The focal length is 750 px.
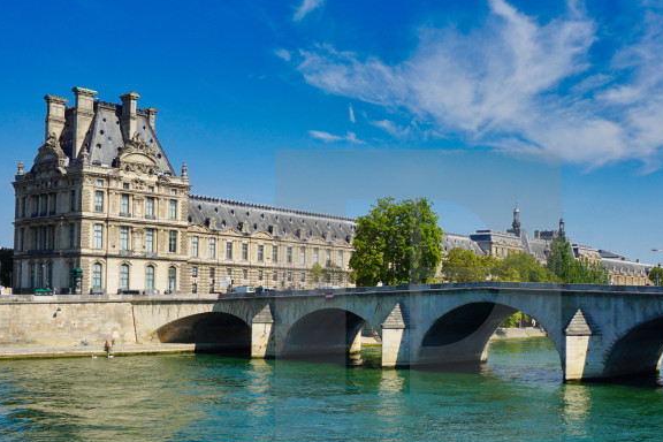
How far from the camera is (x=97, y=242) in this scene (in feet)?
246

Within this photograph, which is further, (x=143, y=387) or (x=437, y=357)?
(x=437, y=357)

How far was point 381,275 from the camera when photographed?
6968 cm

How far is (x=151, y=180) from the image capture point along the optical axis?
78.3m

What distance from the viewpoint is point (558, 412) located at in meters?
31.2

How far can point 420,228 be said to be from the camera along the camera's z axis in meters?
67.0

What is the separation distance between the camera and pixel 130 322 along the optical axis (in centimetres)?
6391

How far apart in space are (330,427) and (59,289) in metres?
53.4

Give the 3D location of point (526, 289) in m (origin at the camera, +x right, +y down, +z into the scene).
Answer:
(11.74, 4.12, 44.12)

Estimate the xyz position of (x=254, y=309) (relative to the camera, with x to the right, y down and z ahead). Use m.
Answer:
(-6.08, 7.22, 61.81)

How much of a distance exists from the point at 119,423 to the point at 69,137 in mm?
53977

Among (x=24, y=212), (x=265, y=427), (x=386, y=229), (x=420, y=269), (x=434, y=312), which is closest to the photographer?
(x=265, y=427)

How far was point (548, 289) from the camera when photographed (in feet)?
140

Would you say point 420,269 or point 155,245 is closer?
point 420,269

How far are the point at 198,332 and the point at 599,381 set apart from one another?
3893cm

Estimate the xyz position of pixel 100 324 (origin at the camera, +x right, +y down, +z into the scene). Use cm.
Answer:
(-1826, 837, 6238)

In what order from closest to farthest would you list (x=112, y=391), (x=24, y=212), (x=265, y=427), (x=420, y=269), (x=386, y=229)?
(x=265, y=427), (x=112, y=391), (x=420, y=269), (x=386, y=229), (x=24, y=212)

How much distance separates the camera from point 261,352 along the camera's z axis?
196ft

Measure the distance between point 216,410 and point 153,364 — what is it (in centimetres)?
2200

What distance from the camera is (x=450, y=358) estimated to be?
177ft

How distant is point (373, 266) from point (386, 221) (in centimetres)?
429

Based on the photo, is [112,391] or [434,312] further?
[434,312]

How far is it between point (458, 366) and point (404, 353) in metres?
4.66
